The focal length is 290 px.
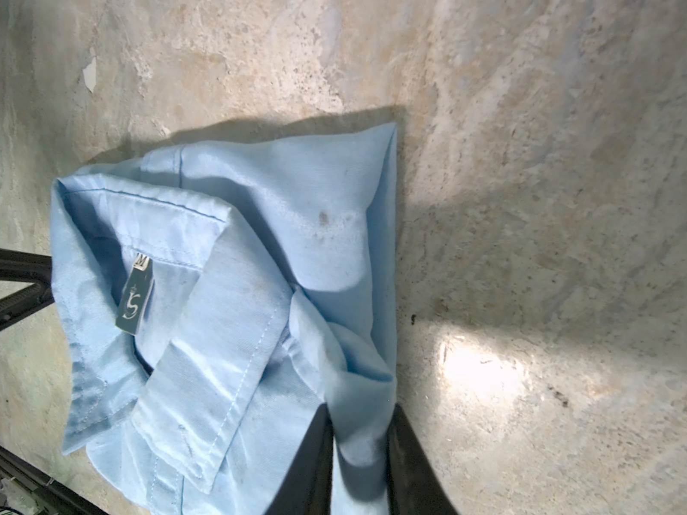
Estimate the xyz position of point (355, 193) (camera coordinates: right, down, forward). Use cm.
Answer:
(0.5, -2.1, 10.2)

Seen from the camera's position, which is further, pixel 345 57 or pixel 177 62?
pixel 177 62

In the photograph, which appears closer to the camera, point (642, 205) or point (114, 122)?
point (642, 205)

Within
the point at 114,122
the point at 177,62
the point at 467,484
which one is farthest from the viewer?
the point at 114,122

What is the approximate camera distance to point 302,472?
61mm

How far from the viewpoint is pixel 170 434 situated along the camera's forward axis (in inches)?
5.68

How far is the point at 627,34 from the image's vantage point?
0.079 meters

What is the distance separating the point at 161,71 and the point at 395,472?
21.0 centimetres

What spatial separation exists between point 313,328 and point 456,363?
0.065 meters

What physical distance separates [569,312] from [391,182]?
78 mm

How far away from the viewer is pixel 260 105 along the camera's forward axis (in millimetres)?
141

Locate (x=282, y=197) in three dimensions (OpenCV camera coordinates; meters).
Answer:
(-0.023, -0.021, 0.112)

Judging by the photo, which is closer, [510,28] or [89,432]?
[510,28]

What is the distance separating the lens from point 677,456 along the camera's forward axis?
3.68 inches

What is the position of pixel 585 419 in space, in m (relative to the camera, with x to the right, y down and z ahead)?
(0.090, 0.057, 0.104)

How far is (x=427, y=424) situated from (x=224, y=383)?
0.307 ft

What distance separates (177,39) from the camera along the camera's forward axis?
0.157 metres

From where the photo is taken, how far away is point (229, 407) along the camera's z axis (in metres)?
0.128

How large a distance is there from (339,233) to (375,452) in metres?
0.062

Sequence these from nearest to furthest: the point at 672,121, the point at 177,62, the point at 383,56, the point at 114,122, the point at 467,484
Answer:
1. the point at 672,121
2. the point at 383,56
3. the point at 467,484
4. the point at 177,62
5. the point at 114,122

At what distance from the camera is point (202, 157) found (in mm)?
135

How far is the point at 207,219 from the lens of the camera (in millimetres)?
125

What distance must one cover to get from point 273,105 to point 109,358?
0.154 m
